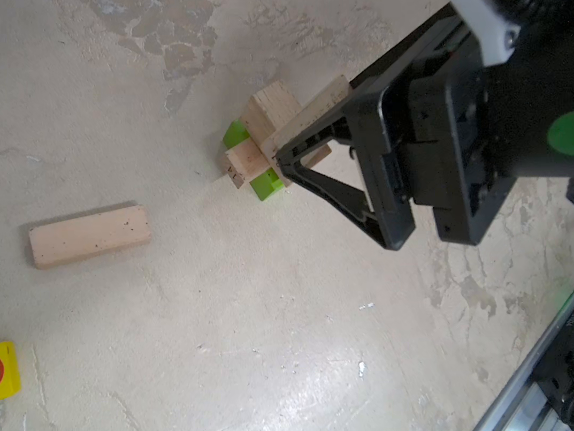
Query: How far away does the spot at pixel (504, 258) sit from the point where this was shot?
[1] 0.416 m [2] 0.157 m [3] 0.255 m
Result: 1
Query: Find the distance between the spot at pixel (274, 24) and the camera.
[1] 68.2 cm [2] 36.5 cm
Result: 2
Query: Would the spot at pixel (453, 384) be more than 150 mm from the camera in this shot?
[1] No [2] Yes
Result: 2
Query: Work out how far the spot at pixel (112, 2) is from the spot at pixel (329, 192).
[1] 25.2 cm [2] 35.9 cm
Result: 1
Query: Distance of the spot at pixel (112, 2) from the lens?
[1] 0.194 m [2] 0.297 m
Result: 2
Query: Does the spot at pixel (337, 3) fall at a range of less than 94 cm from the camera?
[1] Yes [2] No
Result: 1
